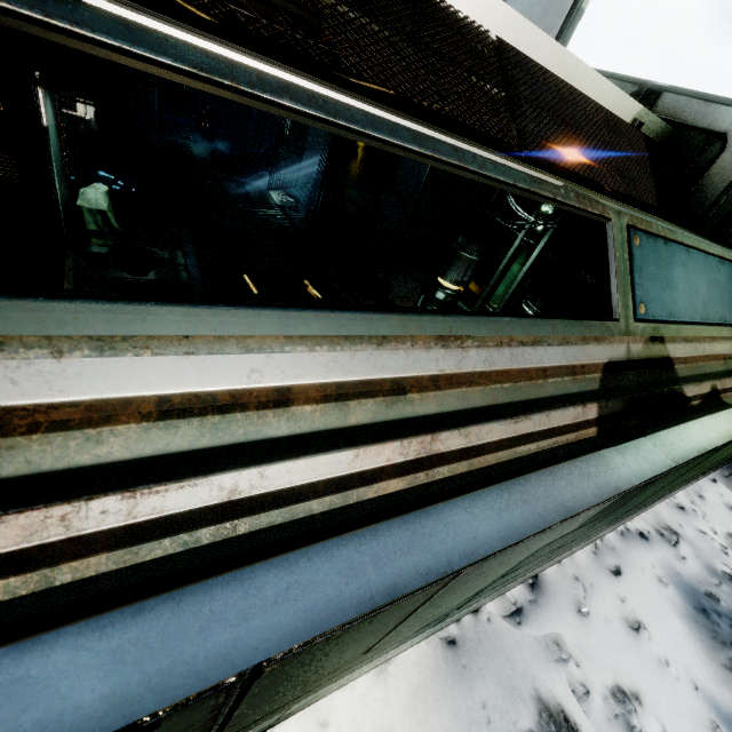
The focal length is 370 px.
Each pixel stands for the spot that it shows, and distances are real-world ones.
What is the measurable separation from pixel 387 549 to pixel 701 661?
6.30 m

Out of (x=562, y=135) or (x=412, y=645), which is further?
(x=412, y=645)

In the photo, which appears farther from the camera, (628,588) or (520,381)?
(628,588)

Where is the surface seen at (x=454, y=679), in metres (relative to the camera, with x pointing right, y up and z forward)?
(0.84, -2.98, 3.47)

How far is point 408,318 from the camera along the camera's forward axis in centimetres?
130

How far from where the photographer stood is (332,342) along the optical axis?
1.13 m

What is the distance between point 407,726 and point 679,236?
14.7 feet

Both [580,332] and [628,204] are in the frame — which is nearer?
[580,332]

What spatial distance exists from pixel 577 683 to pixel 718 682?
2268mm

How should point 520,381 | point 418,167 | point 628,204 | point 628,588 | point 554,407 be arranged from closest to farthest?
point 520,381, point 554,407, point 628,204, point 628,588, point 418,167

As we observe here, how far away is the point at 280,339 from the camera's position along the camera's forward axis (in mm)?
1047

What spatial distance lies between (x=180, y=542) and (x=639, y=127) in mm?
6011

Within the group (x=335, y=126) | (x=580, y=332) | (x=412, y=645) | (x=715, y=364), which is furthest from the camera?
(x=412, y=645)

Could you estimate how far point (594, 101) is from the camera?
3.65 m

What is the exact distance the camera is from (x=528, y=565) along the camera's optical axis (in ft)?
8.38

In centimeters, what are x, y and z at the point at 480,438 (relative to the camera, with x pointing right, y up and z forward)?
(46, -29, 147)

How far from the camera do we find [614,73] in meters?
5.34

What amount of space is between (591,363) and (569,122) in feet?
8.46

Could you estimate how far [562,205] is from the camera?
187 cm

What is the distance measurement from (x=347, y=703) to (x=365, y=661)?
1396 mm

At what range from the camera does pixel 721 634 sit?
192 inches

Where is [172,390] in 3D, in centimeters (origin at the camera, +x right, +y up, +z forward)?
(-47, -6, 90)

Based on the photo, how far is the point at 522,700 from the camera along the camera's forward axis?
3.53m
